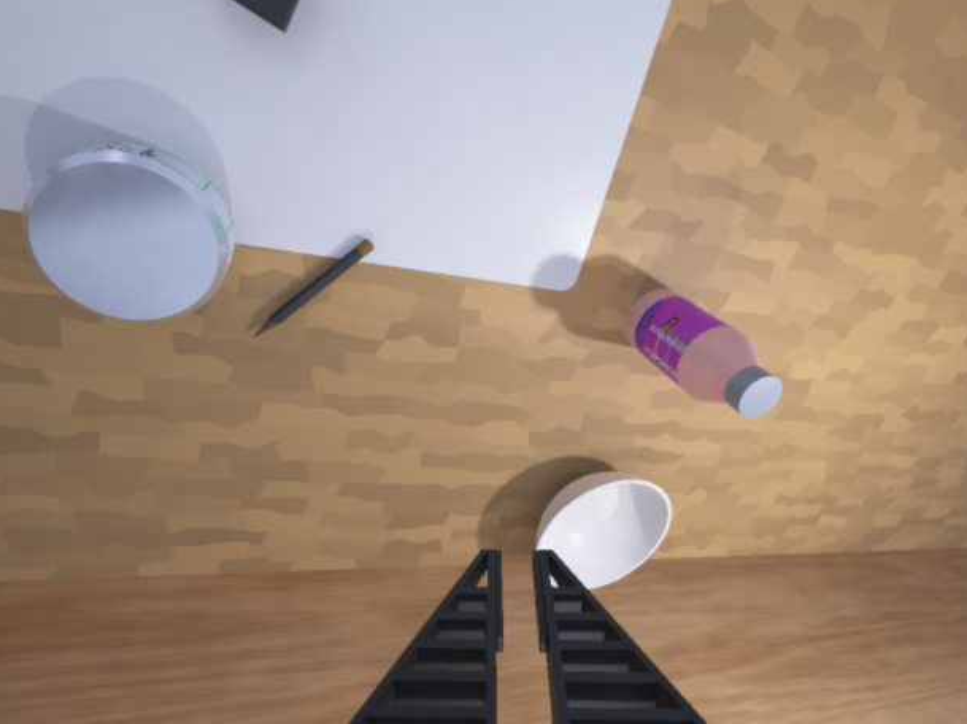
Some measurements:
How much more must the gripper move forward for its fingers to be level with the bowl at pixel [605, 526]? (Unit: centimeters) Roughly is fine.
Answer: 28 cm
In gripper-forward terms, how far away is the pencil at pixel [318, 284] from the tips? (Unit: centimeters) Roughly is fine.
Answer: 19 cm
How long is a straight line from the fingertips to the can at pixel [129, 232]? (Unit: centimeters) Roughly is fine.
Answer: 23 cm
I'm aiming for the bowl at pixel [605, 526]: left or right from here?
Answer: right
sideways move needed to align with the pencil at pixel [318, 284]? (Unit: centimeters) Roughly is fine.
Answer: 11 cm to the left
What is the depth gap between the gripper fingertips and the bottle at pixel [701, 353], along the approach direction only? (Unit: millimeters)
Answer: 198 mm
